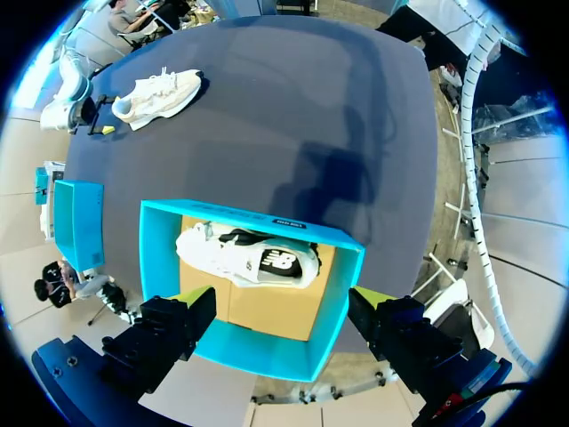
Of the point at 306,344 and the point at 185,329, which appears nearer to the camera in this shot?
the point at 185,329

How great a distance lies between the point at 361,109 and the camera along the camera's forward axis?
0.351m

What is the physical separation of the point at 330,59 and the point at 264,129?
27.0cm

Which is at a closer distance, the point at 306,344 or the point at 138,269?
the point at 306,344

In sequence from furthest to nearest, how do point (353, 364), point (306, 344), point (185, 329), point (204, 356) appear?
point (353, 364)
point (306, 344)
point (204, 356)
point (185, 329)

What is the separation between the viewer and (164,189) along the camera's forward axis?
1.332 feet

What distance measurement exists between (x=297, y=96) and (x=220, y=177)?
0.832ft

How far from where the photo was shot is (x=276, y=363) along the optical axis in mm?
309

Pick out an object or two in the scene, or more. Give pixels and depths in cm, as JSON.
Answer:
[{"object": "teal box", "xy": [330, 314], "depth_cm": 30.4}, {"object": "white shoe", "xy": [252, 258], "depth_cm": 28.5}, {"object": "dark table", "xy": [312, 116], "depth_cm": 36.3}]

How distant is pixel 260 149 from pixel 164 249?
30.0 centimetres

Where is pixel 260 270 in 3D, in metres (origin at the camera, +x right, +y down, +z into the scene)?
(-0.039, 0.093, 0.321)

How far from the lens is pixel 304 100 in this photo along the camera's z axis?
36.1 centimetres

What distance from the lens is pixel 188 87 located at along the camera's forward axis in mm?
327

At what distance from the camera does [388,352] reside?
0.054 m

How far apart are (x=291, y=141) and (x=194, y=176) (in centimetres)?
23.3

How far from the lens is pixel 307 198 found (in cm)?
37.9

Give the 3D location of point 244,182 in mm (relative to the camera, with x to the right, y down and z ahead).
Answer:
(-82, -74, 387)

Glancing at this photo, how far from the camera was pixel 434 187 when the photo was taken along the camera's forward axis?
1.148ft
